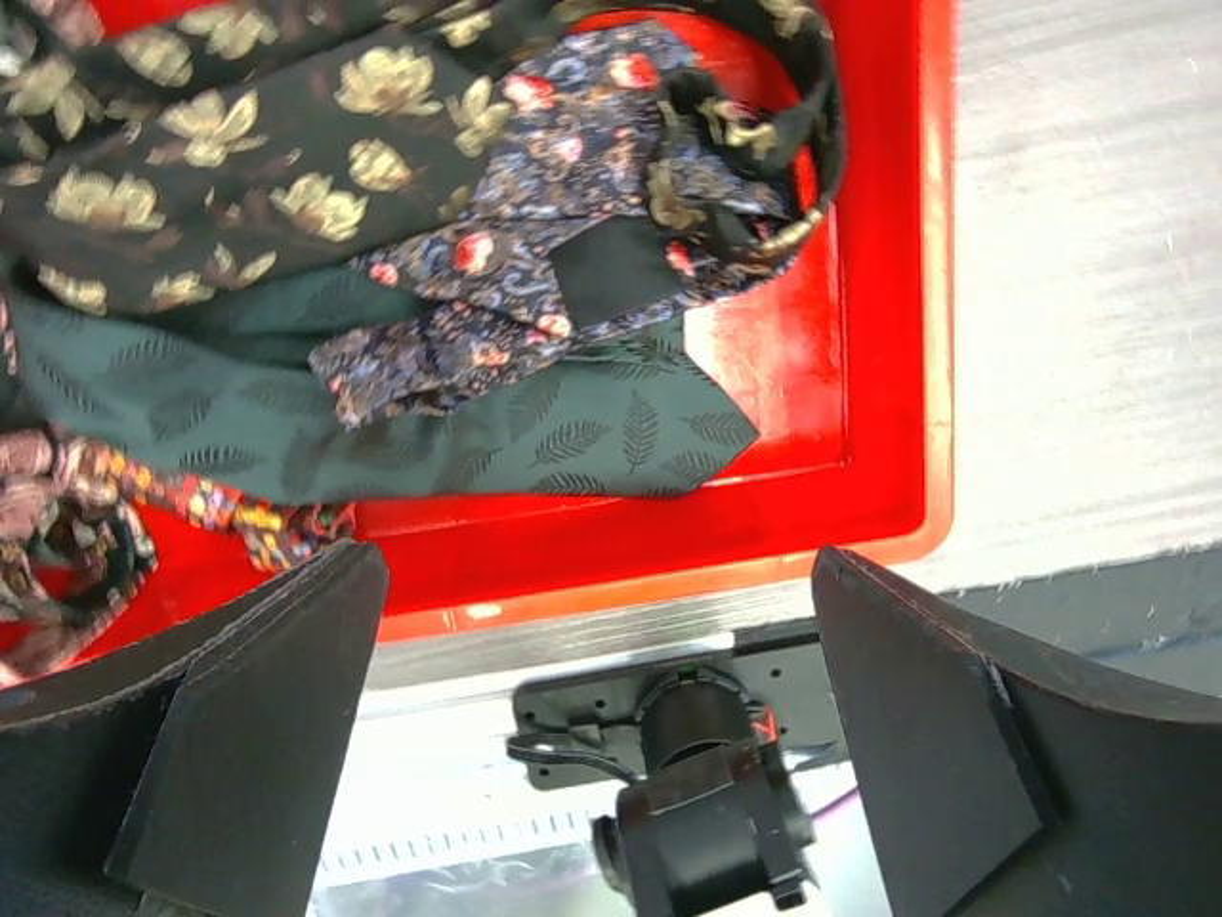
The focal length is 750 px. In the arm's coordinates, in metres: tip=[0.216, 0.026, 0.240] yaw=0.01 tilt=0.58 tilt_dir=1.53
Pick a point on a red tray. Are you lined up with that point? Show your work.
Red tray: pixel (833, 354)
Spot straight below the gripper: (583, 368)
Offset right in the picture ≈ 0.123 m
Offset up in the picture ≈ 0.006 m
Picture right, in the arm's axes = (cos(yaw), sin(yaw)) = (cos(0.01), sin(0.01)) = (1.000, 0.010)
Picture up, in the arm's axes = (-sin(yaw), cos(yaw)) = (-0.010, 1.000)
Move = offset right · picture right + offset up · picture up = 0.123 · (1.000, 0.010) + 0.006 · (-0.010, 1.000) = (0.123, 0.007) m
Goal = tip + move = (0.216, 0.026) + (0.123, 0.007) = (0.339, 0.033) m
Distance to move = √(0.123² + 0.007²) = 0.123 m
Lined up (within 0.02 m)? 0.123 ≥ 0.02, so no
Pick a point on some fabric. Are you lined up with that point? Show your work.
Fabric: pixel (583, 134)
Spot straight below the gripper: (583, 368)
Offset right in the picture ≈ 0.001 m
Offset up in the picture ≈ 0.102 m
Picture right, in the arm's axes = (cos(yaw), sin(yaw)) = (cos(0.01), sin(0.01)) = (1.000, 0.010)
Picture up, in the arm's axes = (-sin(yaw), cos(yaw)) = (-0.010, 1.000)
Move = offset right · picture right + offset up · picture up = 0.001 · (1.000, 0.010) + 0.102 · (-0.010, 1.000) = (0.000, 0.102) m
Goal = tip + move = (0.216, 0.026) + (0.000, 0.102) = (0.216, 0.128) m
Distance to move = √(0.000² + 0.102²) = 0.102 m
Lined up (within 0.02 m)? 0.102 ≥ 0.02, so no
